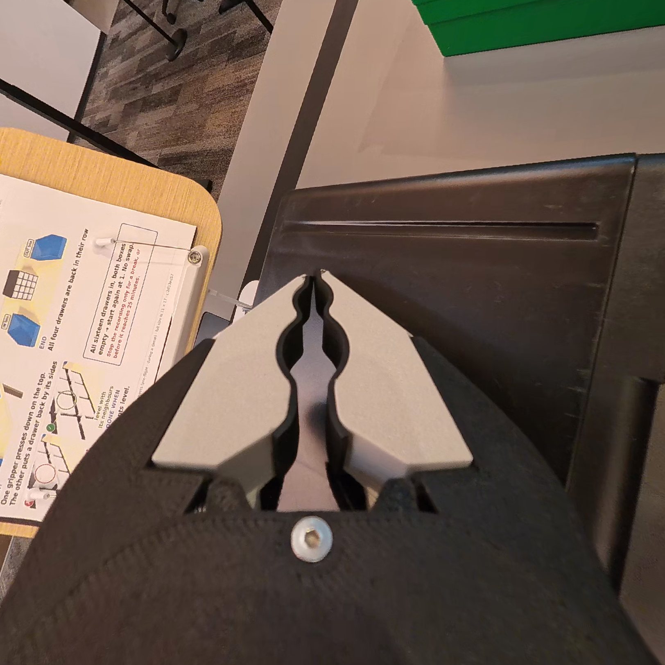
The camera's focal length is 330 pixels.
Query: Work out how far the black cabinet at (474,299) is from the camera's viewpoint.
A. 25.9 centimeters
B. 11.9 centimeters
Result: B
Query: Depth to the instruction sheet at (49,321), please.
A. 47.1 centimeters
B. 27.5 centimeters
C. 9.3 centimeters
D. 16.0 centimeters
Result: B
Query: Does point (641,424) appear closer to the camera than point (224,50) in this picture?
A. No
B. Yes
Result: B
